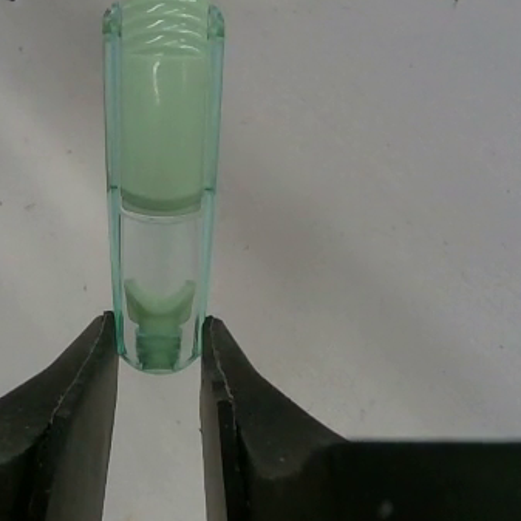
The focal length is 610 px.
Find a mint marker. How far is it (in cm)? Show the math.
Position in the image: (163, 34)
Edge pixels: (107, 128), (218, 128)
Apparent size = 218 − 107 = 111 px
Actual size ≈ 2.5 cm
Distance = focal length × actual size / apparent size = 610 × 2.5 / 111 = 13.7 cm
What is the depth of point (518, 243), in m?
0.360
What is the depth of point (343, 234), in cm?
36.8
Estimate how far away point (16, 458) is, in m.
0.065
